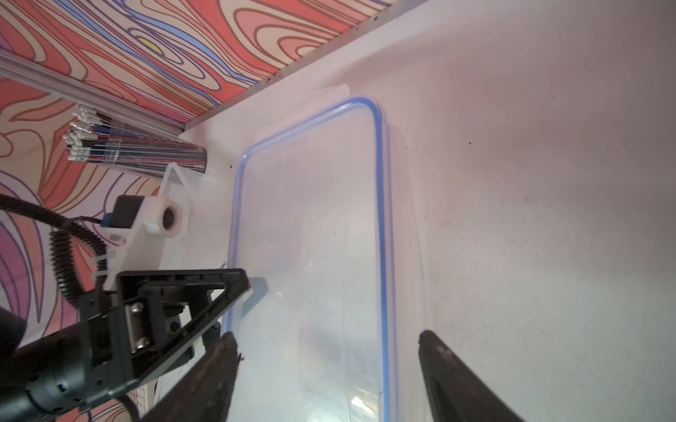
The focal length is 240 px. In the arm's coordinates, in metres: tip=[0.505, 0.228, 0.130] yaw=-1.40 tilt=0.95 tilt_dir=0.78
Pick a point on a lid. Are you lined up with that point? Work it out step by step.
Lid: pixel (313, 326)
Where the gripper would land, going straight down: (422, 314)
Error right in the image ≈ -0.115 m
Error up in the image ≈ -0.021 m
Image right, in the arm's axes = (cos(yaw), sin(yaw)) = (cos(-1.40), sin(-1.40)) = (0.170, -0.985)
Image up, in the arm's axes = (-sin(yaw), cos(yaw)) = (0.985, 0.170)
Move = error right × image right + error up × image up = -0.115 × (0.170, -0.985) + (-0.021) × (0.985, 0.170) = (-0.040, 0.110) m
Target = tip + move = (0.505, 0.228) + (-0.040, 0.110) = (0.465, 0.338) m
Length of the move = √((-0.040)² + 0.110²) = 0.117 m
Lined up (within 0.02 m)? 0.117 ≥ 0.02, so no
